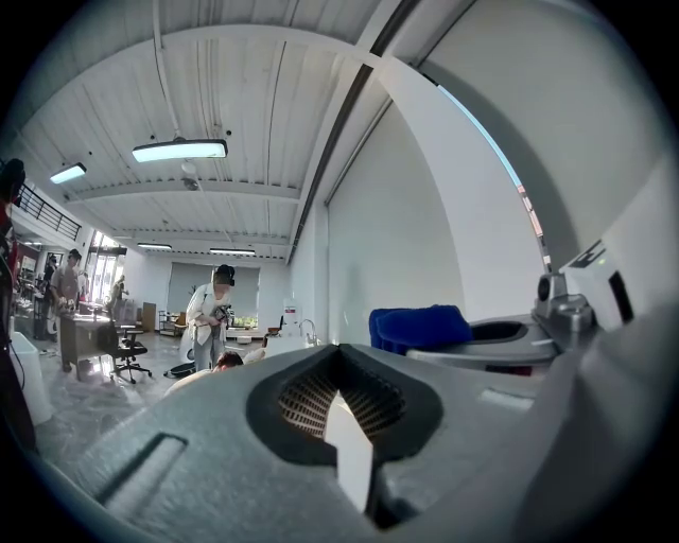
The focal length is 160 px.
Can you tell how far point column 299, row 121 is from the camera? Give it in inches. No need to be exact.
Roughly 51 inches.
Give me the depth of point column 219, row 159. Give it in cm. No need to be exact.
154 centimeters from the camera.
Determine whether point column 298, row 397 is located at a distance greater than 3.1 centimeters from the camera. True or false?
true
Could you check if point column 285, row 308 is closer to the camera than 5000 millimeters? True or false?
true
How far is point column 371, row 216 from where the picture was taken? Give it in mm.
Maybe 1162 millimeters.
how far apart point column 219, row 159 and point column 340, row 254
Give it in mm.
1993 millimeters
